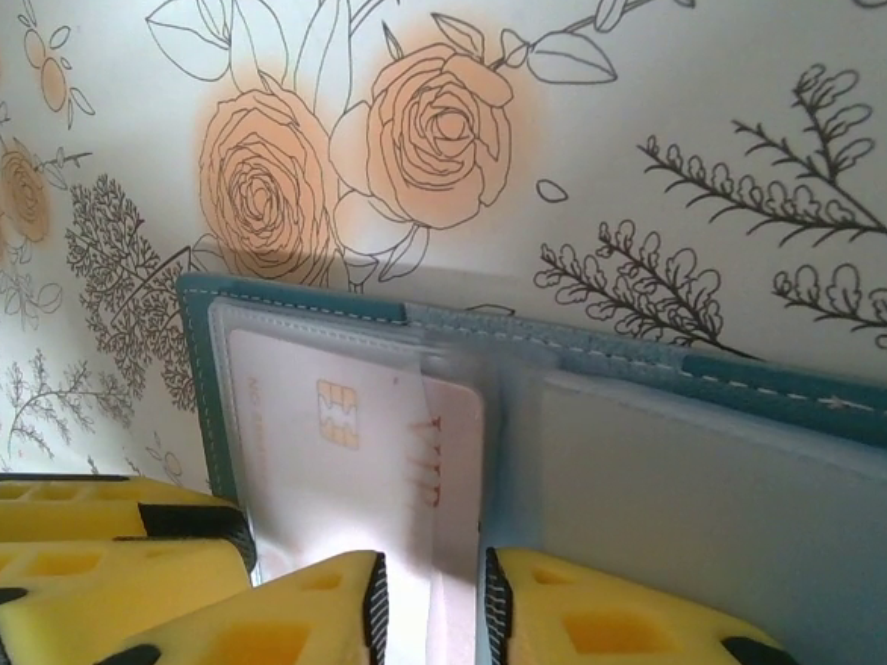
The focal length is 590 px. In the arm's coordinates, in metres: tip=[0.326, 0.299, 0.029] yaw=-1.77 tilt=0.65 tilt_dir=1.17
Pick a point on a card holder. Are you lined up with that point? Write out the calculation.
Card holder: at (787, 388)
Spot straight below the gripper: (443, 569)
Offset right in the image ≈ 0.042 m
Offset up in the image ≈ 0.036 m
Image right, in the arm's axes = (cos(yaw), sin(yaw)) = (cos(-1.77), sin(-1.77)) = (-0.198, -0.980)
Image up, in the arm's axes = (-sin(yaw), cos(yaw)) = (0.980, -0.198)
Move = offset right × image right + offset up × image up = 0.042 × (-0.198, -0.980) + 0.036 × (0.980, -0.198) = (0.027, -0.048) m
Goal = tip + move = (0.326, 0.299) + (0.027, -0.048) = (0.353, 0.251) m
Distance to move = √(0.027² + (-0.048)²) = 0.055 m
Lined up (within 0.02 m)? 0.055 ≥ 0.02, so no
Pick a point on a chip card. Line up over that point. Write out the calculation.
Chip card: at (318, 441)
Spot straight below the gripper: (443, 569)
Offset right in the image ≈ -0.027 m
Offset up in the image ≈ 0.015 m
Image right, in the arm's axes = (cos(yaw), sin(yaw)) = (cos(-1.77), sin(-1.77)) = (-0.198, -0.980)
Image up, in the arm's axes = (-sin(yaw), cos(yaw)) = (0.980, -0.198)
Move = offset right × image right + offset up × image up = -0.027 × (-0.198, -0.980) + 0.015 × (0.980, -0.198) = (0.020, 0.023) m
Goal = tip + move = (0.326, 0.299) + (0.020, 0.023) = (0.346, 0.322) m
Distance to move = √(0.020² + 0.023²) = 0.030 m
Lined up before moving (within 0.02 m)? 0.030 ≥ 0.02, so no
